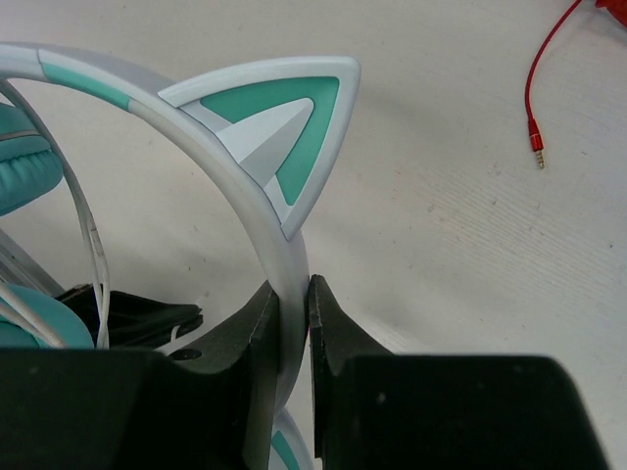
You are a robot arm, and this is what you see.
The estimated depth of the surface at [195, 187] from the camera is 15.4 inches.
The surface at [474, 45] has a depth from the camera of 11.9 inches.
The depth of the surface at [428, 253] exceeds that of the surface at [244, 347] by 9.0 inches.
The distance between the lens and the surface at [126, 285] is 16.4 inches.
